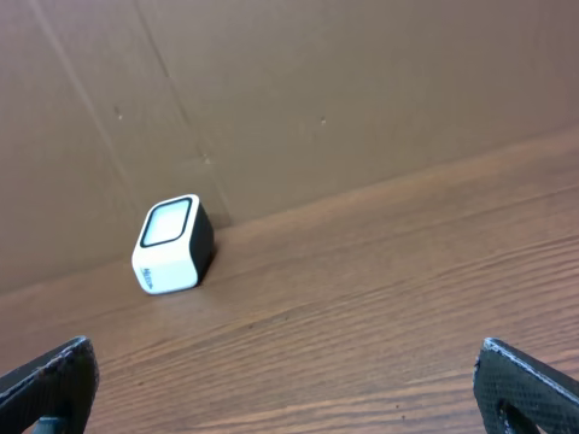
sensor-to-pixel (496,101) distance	56.0 cm
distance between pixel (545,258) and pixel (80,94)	64.0 cm
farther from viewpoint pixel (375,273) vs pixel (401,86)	pixel (401,86)
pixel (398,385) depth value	29.2 cm
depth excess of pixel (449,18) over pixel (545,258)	16.3 cm
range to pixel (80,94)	58.8 cm
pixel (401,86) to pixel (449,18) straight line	10.2 cm
